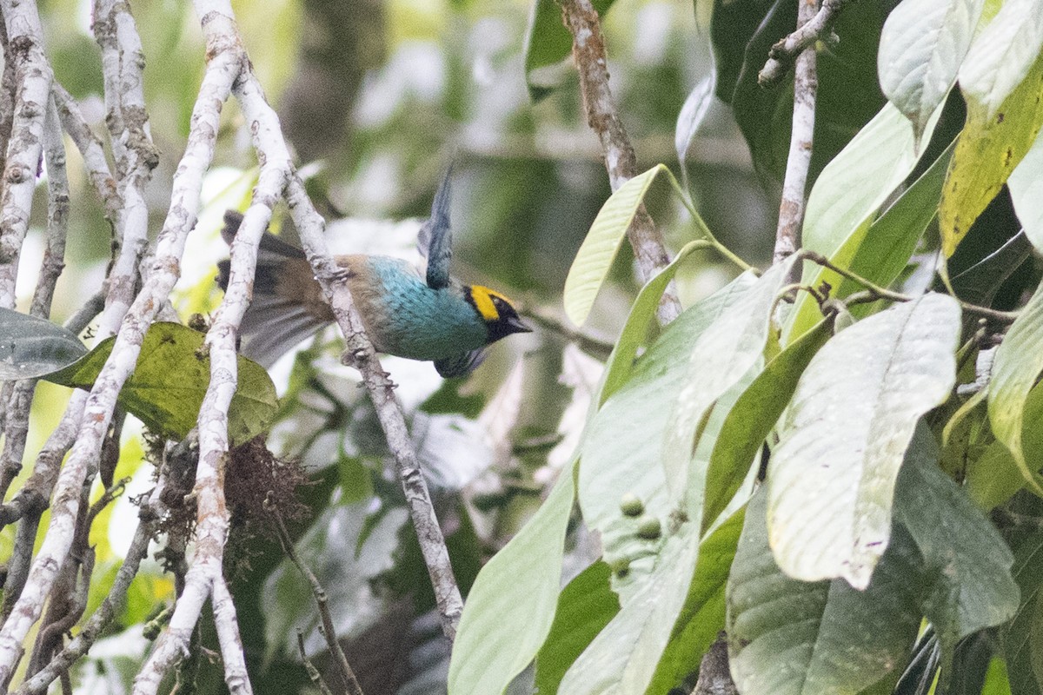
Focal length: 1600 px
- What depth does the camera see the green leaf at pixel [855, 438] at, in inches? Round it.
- Its depth is about 24 in.
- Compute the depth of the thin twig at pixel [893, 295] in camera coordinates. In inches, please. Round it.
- The depth is 27 in.
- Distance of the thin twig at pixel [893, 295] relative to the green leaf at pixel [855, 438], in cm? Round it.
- The distance is about 10 cm.
